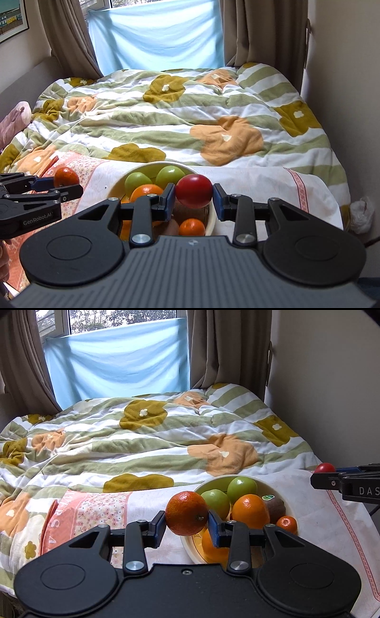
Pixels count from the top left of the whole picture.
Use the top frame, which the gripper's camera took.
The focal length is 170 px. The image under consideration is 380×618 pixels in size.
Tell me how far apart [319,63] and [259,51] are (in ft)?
1.374

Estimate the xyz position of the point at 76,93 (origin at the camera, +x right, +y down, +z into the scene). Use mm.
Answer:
(-853, -384, 1060)

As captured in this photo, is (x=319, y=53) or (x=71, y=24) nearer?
(x=319, y=53)

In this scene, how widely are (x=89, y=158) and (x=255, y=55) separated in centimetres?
106.6

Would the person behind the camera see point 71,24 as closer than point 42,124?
No

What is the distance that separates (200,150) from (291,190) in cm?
38.7

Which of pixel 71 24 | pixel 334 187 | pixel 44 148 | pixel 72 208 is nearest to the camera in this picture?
pixel 72 208

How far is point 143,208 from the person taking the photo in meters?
0.084

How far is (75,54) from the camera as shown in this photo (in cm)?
116.6

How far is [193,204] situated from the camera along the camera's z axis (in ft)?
0.435

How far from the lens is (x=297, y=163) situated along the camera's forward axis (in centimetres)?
52.0

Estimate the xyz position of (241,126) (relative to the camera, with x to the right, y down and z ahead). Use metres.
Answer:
(0.199, -0.076, 0.687)

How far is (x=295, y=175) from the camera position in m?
0.324

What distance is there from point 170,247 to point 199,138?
2.010 ft

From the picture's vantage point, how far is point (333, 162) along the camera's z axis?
481 millimetres

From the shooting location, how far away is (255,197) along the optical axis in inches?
11.88

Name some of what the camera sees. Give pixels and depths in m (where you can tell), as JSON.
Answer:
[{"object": "white bag", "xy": [362, 214]}, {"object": "red fruit", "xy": [194, 190], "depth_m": 0.130}, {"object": "bowl", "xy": [143, 169], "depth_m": 0.335}]

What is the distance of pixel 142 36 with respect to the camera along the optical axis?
4.054 ft
